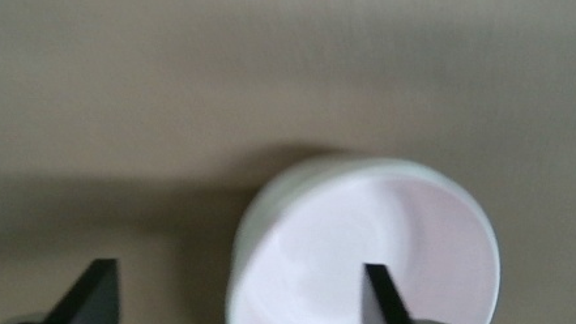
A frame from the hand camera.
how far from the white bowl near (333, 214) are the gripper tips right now Roughly 83 millimetres.
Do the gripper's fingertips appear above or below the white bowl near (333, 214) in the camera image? Below.
